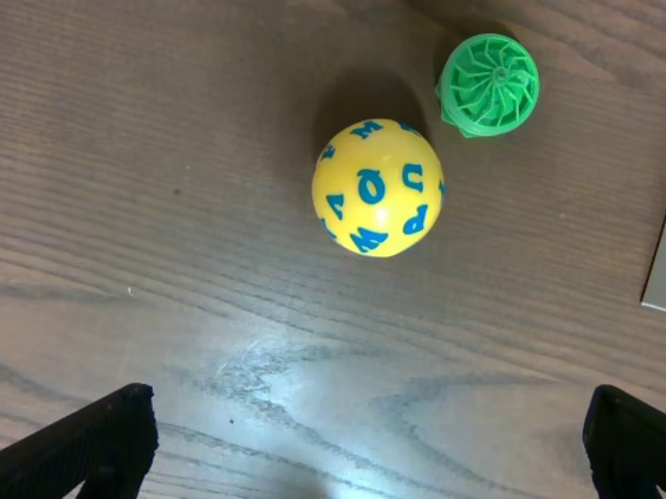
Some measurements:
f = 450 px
distance from camera to the round green ribbed toy at pixel [489, 83] (cm) ... 22.7
required jaw opening for the round green ribbed toy at pixel [489, 83] (cm) ... 5.2
